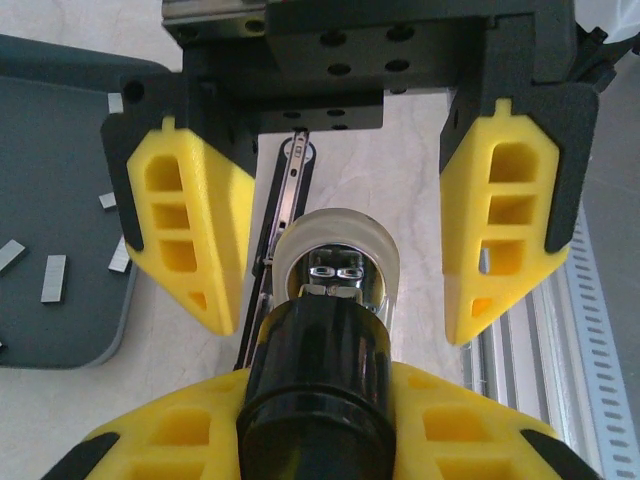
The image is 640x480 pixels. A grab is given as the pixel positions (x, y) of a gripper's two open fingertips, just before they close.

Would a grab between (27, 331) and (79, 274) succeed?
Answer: No

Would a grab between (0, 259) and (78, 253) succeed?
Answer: No

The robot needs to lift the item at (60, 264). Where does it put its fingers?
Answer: [[31, 283], [83, 280]]

